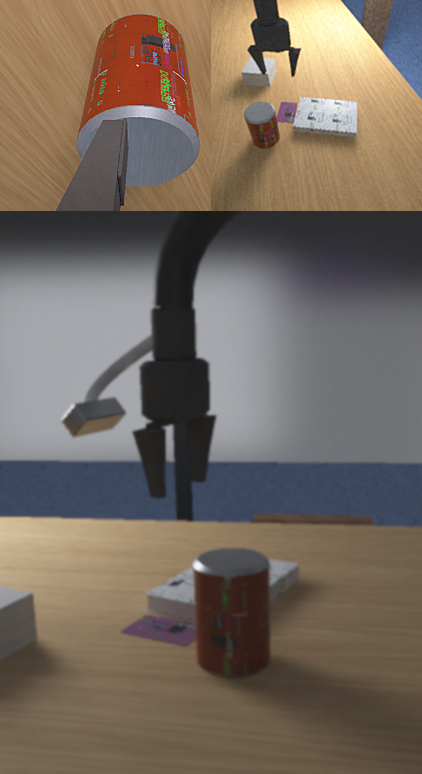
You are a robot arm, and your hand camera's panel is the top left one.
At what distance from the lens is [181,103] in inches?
7.19

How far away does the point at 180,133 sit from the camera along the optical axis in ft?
0.577

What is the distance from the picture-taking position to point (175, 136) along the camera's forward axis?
0.585ft

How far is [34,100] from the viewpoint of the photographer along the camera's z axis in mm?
325

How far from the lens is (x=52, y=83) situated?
308 mm

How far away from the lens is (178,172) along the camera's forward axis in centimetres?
20.1

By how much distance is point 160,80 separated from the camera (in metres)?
0.188

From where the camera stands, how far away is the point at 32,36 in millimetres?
274
